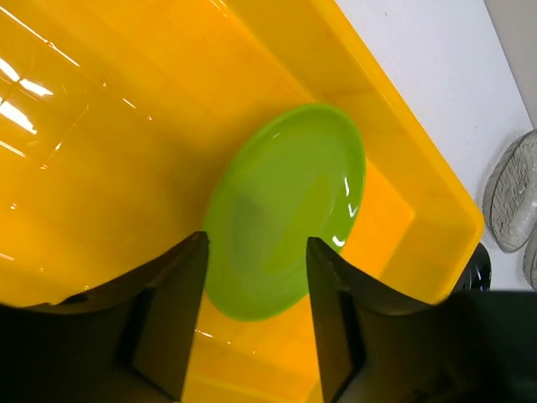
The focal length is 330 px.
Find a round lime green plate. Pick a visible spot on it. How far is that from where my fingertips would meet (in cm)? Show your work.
Where the fingertips would meet: at (255, 241), depth: about 14.9 cm
Round lime green plate: at (291, 186), depth: about 23.1 cm
Ahead = object depth - fingertip depth = 23.1 - 14.9 = 8.2 cm
Right of the fingertips: about 2.2 cm
Down from the fingertips: about -2.9 cm
Straight-line distance = sqrt(ahead^2 + right^2 + down^2) = sqrt(8.2^2 + 2.2^2 + (-2.9)^2) = 9.0 cm
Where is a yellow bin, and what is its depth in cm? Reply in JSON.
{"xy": [131, 100], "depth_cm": 18.0}
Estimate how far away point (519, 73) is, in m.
0.36
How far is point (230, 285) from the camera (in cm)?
21.6
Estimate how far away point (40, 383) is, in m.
0.05
